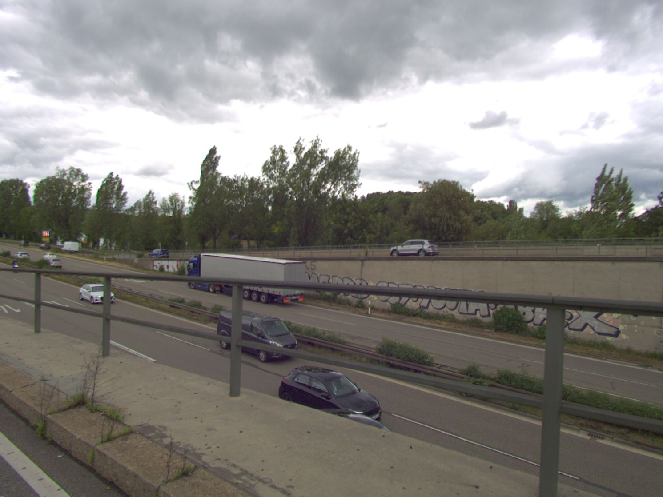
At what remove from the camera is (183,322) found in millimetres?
31698

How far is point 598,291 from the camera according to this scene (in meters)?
29.5

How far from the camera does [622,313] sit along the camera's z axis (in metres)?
28.7

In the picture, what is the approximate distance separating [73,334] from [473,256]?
3254 cm

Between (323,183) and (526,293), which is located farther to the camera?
(323,183)

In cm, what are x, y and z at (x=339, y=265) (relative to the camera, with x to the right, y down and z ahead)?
(74, 156, 4272)

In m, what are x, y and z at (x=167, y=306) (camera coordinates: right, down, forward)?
(-13.44, 4.63, 35.73)

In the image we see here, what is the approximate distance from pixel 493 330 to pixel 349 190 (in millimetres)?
38133

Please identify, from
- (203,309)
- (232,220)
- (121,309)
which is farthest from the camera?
(232,220)

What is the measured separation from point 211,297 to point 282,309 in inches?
375

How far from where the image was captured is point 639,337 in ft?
92.3

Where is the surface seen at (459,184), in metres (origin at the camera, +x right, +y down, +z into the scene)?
(13.32, -6.49, 46.99)

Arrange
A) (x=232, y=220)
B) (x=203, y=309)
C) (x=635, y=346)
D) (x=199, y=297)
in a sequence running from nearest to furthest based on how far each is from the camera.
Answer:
1. (x=635, y=346)
2. (x=203, y=309)
3. (x=199, y=297)
4. (x=232, y=220)

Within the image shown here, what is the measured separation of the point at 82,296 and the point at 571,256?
3876cm

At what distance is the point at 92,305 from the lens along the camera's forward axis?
3713cm

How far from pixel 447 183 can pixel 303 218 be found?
24651mm

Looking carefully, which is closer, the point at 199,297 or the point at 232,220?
the point at 199,297

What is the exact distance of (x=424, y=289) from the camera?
37.2 meters

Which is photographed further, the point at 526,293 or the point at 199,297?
the point at 199,297

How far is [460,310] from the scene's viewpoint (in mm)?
35239

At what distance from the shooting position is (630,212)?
139 ft

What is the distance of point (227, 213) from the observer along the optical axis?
62.6 m

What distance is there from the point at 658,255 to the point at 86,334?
39103 mm
